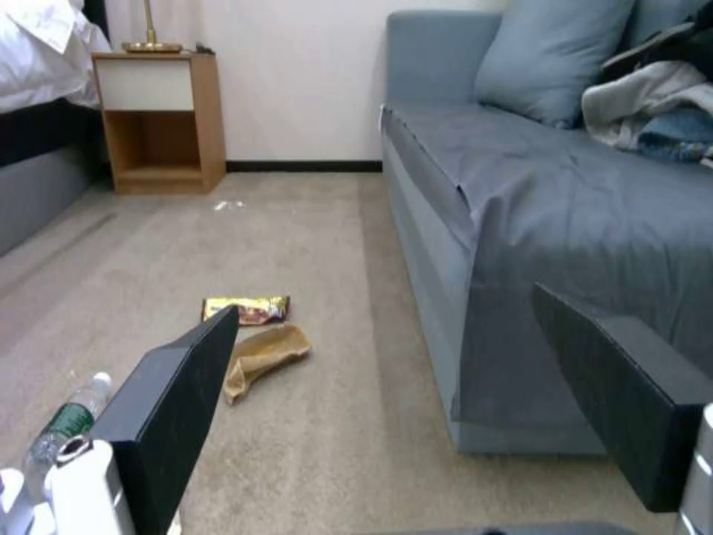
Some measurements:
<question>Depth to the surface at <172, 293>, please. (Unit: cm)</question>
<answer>approximately 97.8 centimetres</answer>
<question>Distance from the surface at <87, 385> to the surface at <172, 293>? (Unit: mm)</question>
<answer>approximately 343 millimetres</answer>
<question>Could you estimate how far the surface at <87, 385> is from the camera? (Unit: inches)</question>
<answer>approximately 25.7 inches</answer>
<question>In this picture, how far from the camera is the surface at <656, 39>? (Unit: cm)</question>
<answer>approximately 83.9 centimetres</answer>
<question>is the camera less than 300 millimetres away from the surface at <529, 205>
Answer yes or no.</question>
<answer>no</answer>
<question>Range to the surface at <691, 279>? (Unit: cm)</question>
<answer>approximately 44.1 centimetres</answer>
